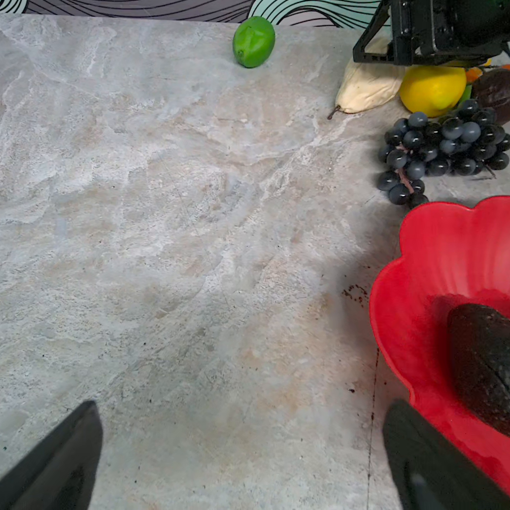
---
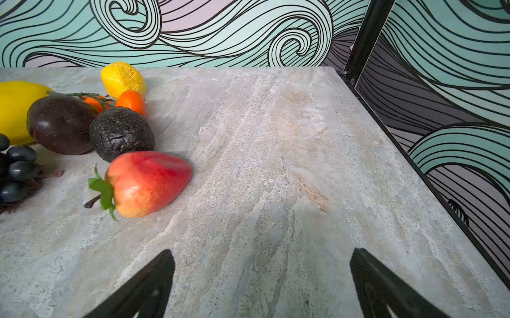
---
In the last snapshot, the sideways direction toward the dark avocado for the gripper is left.
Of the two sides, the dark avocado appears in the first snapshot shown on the right.
